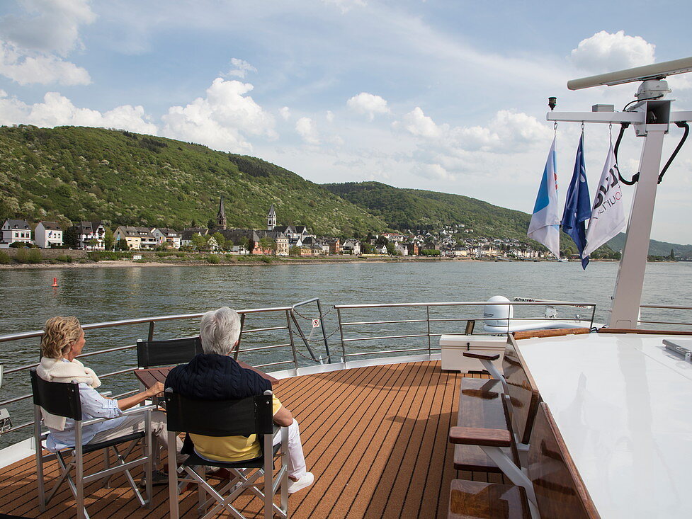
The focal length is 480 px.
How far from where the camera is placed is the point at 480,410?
289 centimetres

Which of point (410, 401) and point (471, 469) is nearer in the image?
point (471, 469)

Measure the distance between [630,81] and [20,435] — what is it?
1130 centimetres

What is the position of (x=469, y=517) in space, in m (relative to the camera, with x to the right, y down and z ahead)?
(0.46, 0.95, 1.76)

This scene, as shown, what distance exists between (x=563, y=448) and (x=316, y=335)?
1373cm

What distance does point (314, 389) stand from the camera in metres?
4.87

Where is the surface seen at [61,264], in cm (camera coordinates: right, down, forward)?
(-3090, 56, 5283)

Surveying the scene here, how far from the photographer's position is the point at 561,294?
33445 millimetres

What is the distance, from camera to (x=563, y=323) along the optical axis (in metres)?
10.8

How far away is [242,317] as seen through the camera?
17.1 ft

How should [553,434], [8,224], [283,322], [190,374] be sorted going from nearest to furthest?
[553,434] < [190,374] < [283,322] < [8,224]

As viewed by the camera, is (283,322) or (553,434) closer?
(553,434)

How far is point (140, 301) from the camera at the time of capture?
27.9 metres

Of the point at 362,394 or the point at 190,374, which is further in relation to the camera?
the point at 362,394

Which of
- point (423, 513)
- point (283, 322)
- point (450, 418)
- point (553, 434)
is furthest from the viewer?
point (283, 322)

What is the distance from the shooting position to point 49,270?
48713 mm

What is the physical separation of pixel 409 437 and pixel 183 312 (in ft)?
72.9

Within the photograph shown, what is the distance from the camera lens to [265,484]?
7.01ft

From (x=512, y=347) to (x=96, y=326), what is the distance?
10.1 ft

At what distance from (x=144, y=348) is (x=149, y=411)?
3.01 ft

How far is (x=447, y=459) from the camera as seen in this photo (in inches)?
126

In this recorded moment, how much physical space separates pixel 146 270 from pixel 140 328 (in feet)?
116

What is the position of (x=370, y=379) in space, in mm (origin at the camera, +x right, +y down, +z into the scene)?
(264, 1311, 5261)
